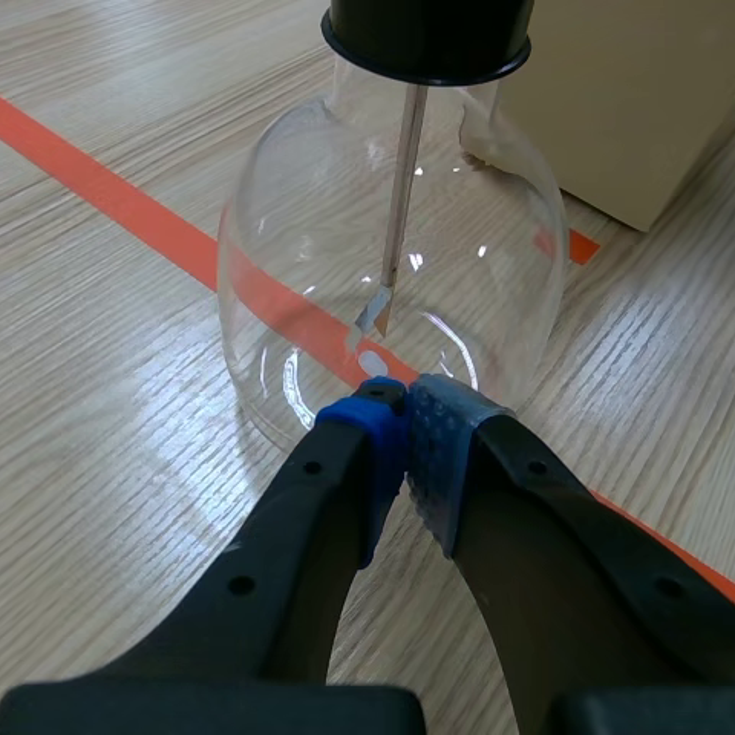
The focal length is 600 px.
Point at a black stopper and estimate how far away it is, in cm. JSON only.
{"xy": [418, 42], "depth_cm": 10.3}
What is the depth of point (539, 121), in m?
0.27
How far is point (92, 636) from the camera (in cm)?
15.2
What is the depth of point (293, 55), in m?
0.34
